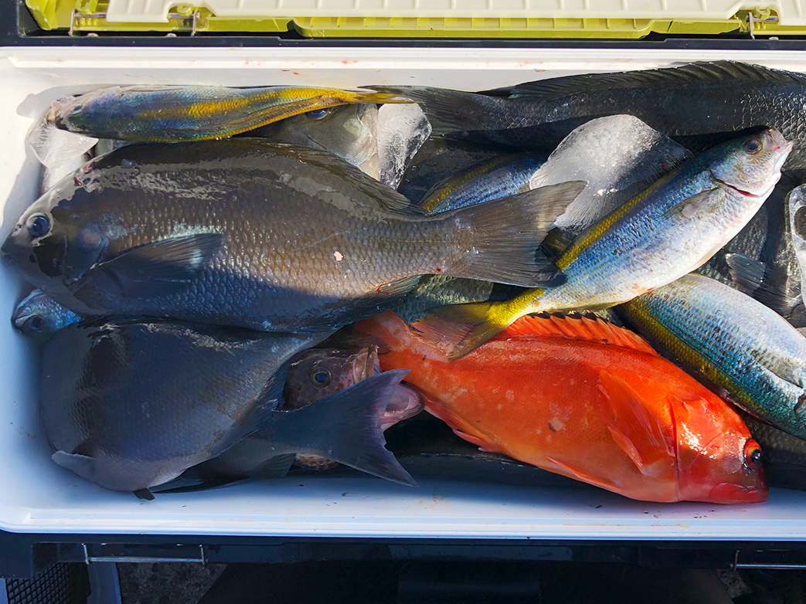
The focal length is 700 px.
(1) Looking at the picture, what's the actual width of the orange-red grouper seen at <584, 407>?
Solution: 10.7cm
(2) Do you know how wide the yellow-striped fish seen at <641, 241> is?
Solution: About 5.8cm across.
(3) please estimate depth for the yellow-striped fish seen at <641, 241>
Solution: The depth is 46.6cm.
